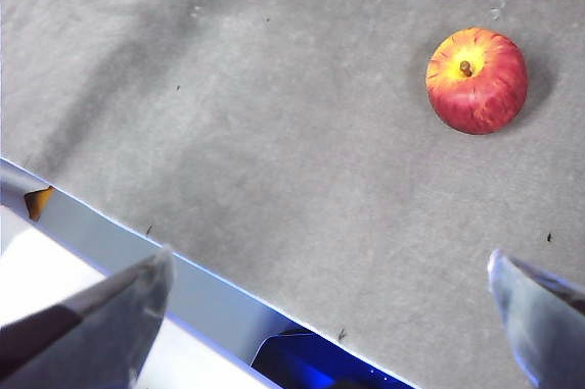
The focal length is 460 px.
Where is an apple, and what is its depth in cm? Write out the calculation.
Location: (477, 81)
Edge pixels: (477, 28), (477, 134)
Apparent size = 134 - 28 = 106 px
Real size: about 7.5 cm
Depth = focal length * real size / apparent size = 460 * 7.5 / 106 = 32.5 cm
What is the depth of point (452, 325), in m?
0.320
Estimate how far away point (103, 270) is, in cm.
45.3
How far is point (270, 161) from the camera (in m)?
0.423
